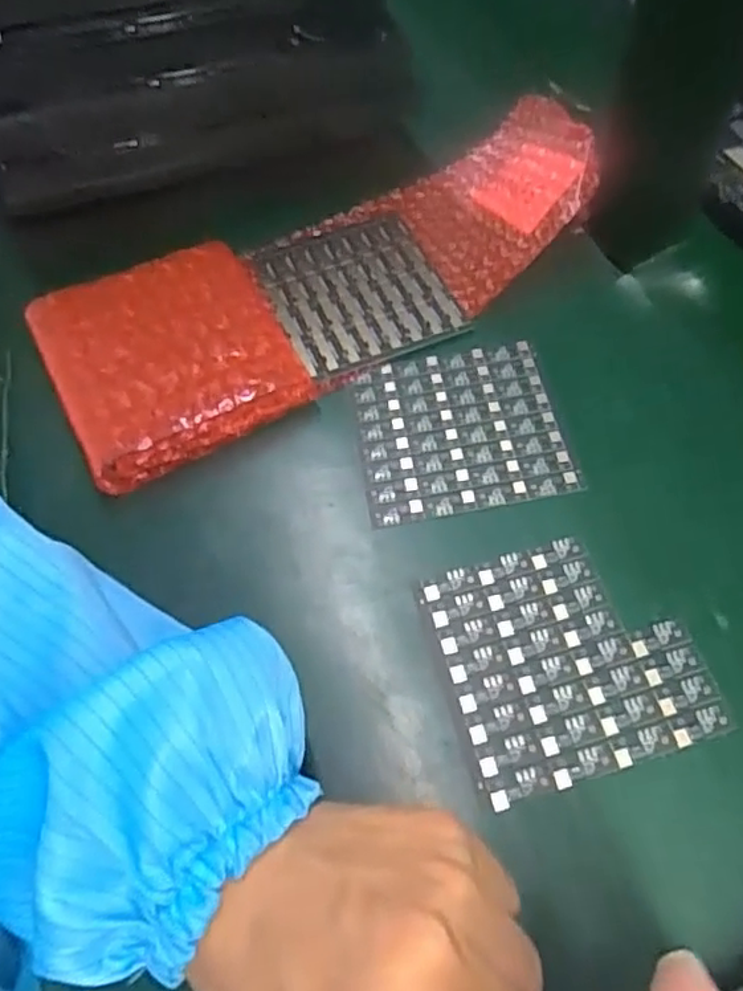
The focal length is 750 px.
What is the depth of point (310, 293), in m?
0.40
